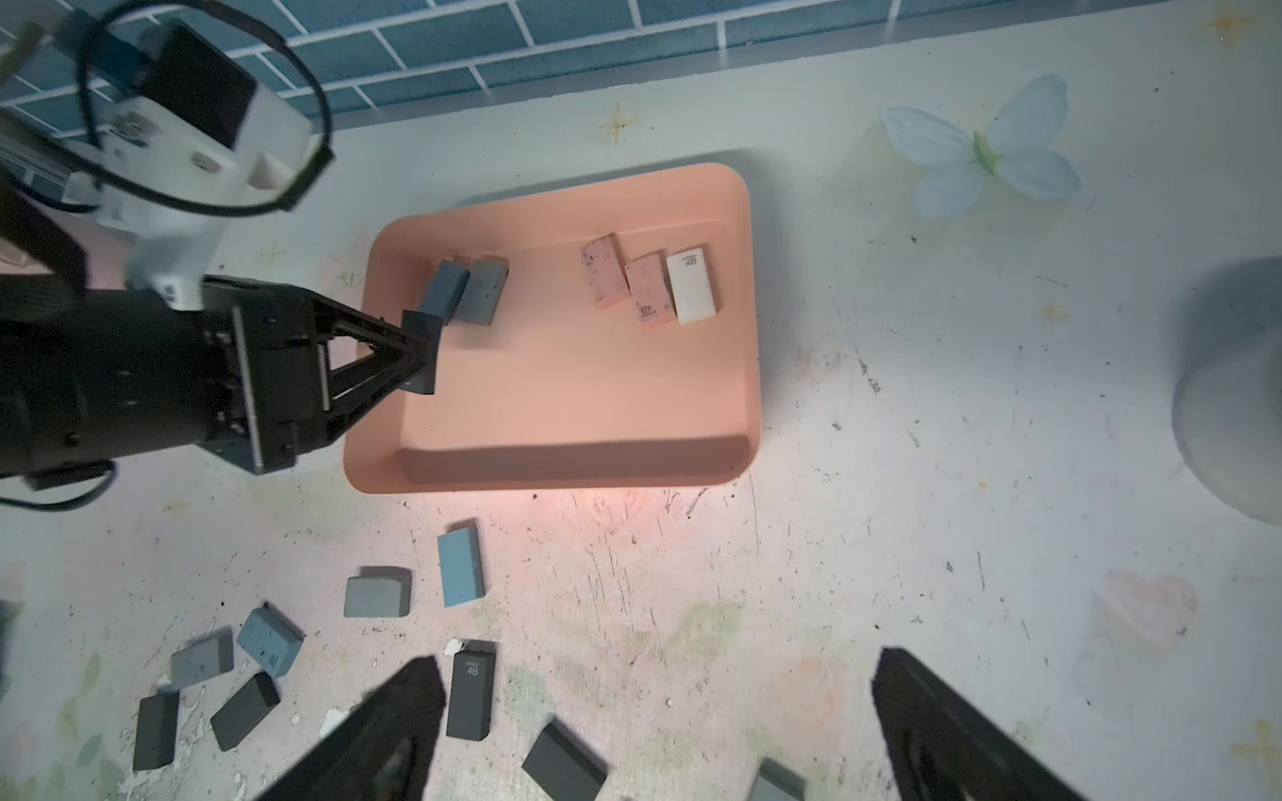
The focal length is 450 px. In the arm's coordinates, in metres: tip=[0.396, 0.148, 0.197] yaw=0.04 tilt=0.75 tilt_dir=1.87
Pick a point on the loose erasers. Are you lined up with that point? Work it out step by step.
Loose erasers: pixel (462, 565)
Going straight down, the gripper lands at: (721, 586)
Error right in the image ~ -0.170 m
Error up in the image ~ 0.009 m
Image right, in the arm's axes = (cos(yaw), sin(yaw)) = (cos(0.04), sin(0.04)) = (0.999, 0.040)
Image up, in the arm's axes = (-sin(yaw), cos(yaw)) = (-0.040, 0.999)
Move = error right * image right + error up * image up = -0.170 * (0.999, 0.040) + 0.009 * (-0.040, 0.999) = (-0.170, 0.002) m
New position = tip + move = (0.396, 0.148) + (-0.170, 0.002) = (0.226, 0.150) m
Length of the move = sqrt((-0.170)**2 + 0.002**2) = 0.170 m
Lined up (within 0.02 m)? 0.170 >= 0.02, so no
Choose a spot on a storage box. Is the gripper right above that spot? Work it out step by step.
Storage box: pixel (555, 474)
Going straight down, the gripper lands at: (721, 586)
Error right in the image ~ -0.110 m
Error up in the image ~ 0.064 m
Image right, in the arm's axes = (cos(yaw), sin(yaw)) = (cos(0.04), sin(0.04)) = (0.999, 0.040)
Image up, in the arm's axes = (-sin(yaw), cos(yaw)) = (-0.040, 0.999)
Move = error right * image right + error up * image up = -0.110 * (0.999, 0.040) + 0.064 * (-0.040, 0.999) = (-0.112, 0.060) m
New position = tip + move = (0.396, 0.148) + (-0.112, 0.060) = (0.284, 0.208) m
Length of the move = sqrt((-0.112)**2 + 0.060**2) = 0.127 m
Lined up (within 0.02 m)? 0.127 >= 0.02, so no
